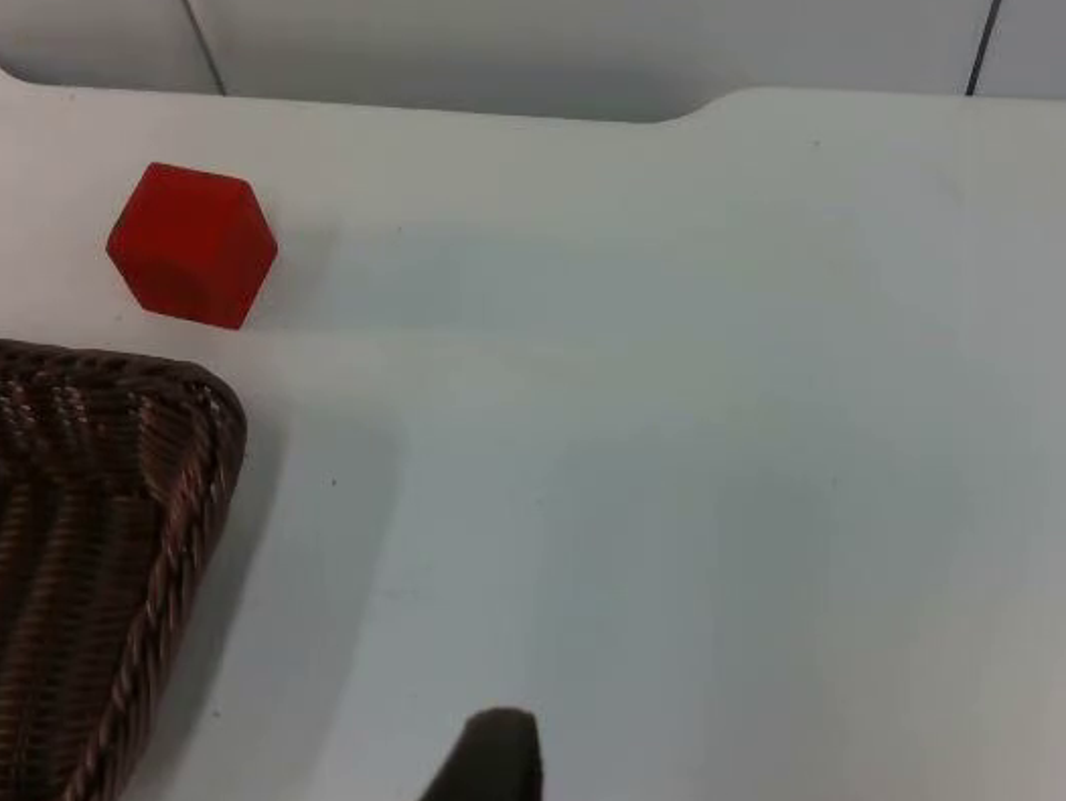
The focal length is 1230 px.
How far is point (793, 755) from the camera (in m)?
0.461
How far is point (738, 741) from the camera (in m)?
0.465
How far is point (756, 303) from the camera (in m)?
0.565
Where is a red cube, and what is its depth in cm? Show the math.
Position in the image: (193, 248)
Endpoints: (160, 313), (225, 178)
Apparent span = √((225 − 160)² + (313 − 178)²) = 150 px
Real span ≈ 7.0 cm
Depth = focal length × real span ÷ apparent span = 1230 × 7.0 ÷ 150 = 57.4 cm
